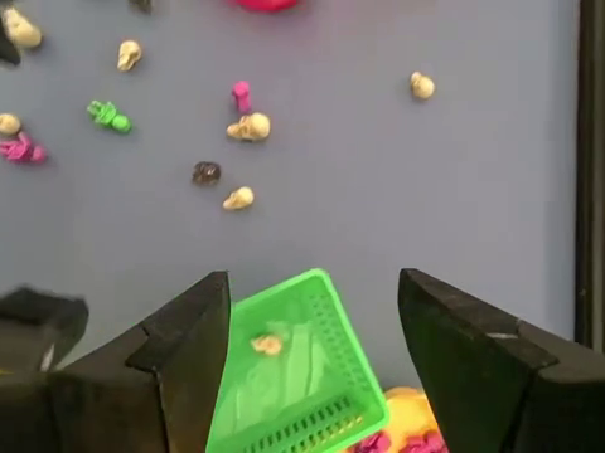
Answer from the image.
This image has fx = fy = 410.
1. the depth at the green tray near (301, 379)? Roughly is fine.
That's 32 centimetres.
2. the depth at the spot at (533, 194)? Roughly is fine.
That's 37 centimetres.
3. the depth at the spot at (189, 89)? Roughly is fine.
That's 34 centimetres.
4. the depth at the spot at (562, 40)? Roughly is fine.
That's 39 centimetres.
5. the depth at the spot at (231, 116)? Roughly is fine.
That's 34 centimetres.
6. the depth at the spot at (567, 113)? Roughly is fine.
That's 38 centimetres.
